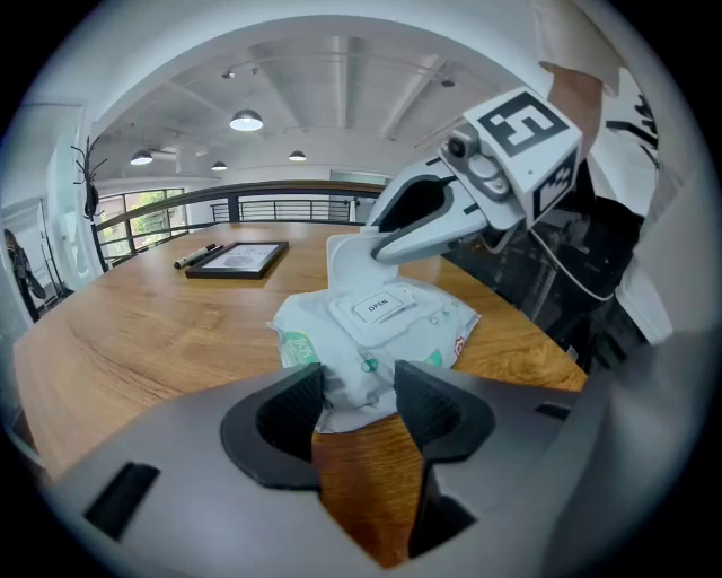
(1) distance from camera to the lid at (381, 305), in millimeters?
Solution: 149 mm
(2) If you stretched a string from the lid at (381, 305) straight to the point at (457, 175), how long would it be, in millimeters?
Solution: 134 mm
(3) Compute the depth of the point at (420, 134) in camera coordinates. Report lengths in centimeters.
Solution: 464.8 cm
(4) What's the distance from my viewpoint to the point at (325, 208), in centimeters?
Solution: 613.8 cm
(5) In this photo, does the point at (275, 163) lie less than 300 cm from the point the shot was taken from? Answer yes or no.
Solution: no
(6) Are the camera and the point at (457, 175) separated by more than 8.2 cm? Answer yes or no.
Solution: yes
